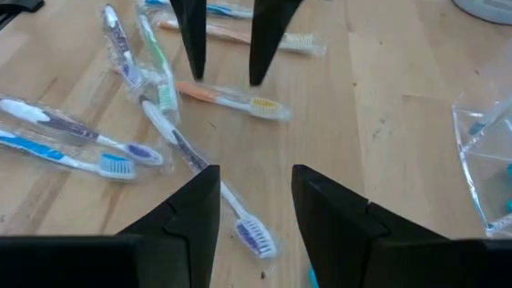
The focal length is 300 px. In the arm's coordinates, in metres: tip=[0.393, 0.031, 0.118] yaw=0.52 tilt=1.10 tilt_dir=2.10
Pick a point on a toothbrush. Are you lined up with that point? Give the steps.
Toothbrush: at (248, 231)
Where the gripper would land if lowered vertically: (244, 269)
Error right in the image ≈ 0.002 m
Error up in the image ≈ 0.018 m
Image right, in the arm's axes = (cos(yaw), sin(yaw)) = (cos(0.52), sin(0.52)) = (0.868, 0.497)
Image up, in the arm's axes = (-sin(yaw), cos(yaw)) = (-0.497, 0.868)
Move = error right × image right + error up × image up = 0.002 × (0.868, 0.497) + 0.018 × (-0.497, 0.868) = (-0.007, 0.017) m
New position = tip + move = (0.393, 0.031) + (-0.007, 0.017) = (0.386, 0.048) m
Distance to move = √((-0.007)² + 0.017²) = 0.018 m
Lined up (within 0.02 m)? 0.018 < 0.02, so yes
